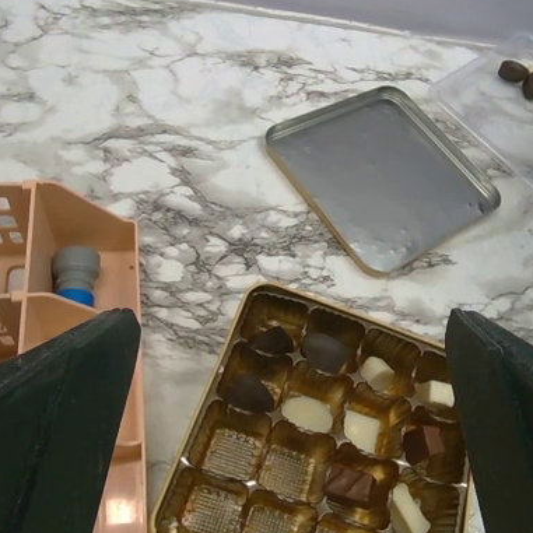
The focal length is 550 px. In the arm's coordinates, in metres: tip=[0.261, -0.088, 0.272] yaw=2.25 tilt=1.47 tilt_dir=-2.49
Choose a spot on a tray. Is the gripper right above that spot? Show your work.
Tray: pixel (244, 512)
Going straight down, the gripper lands at: (219, 486)
Offset right in the picture ≈ 0.018 m
Offset up in the picture ≈ -0.011 m
Picture right, in the arm's axes = (cos(yaw), sin(yaw)) = (cos(2.25), sin(2.25)) = (-0.628, 0.778)
Picture up, in the arm's axes = (-sin(yaw), cos(yaw)) = (-0.778, -0.628)
Move = offset right × picture right + offset up × picture up = 0.018 × (-0.628, 0.778) + (-0.011) × (-0.778, -0.628) = (-0.003, 0.021) m
New position = tip + move = (0.261, -0.088) + (-0.003, 0.021) = (0.258, -0.067) m
Distance to move = √((-0.003)² + 0.021²) = 0.021 m
Lined up (within 0.02 m)? 0.021 ≥ 0.02, so no
